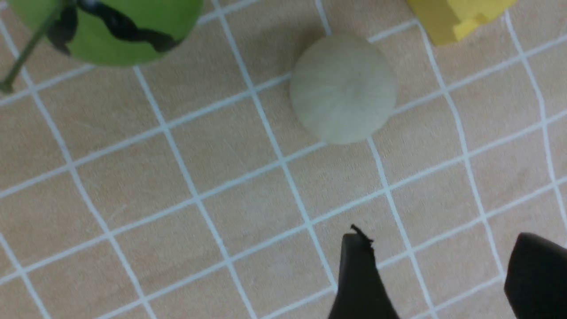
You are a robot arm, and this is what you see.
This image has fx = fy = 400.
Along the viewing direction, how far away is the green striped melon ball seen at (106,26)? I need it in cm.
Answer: Around 13.4 centimeters
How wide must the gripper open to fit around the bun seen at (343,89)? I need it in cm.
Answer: Around 5.6 centimeters
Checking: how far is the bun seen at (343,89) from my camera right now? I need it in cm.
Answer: Around 20.5 centimeters
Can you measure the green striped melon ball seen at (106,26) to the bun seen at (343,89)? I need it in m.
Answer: Around 0.114 meters
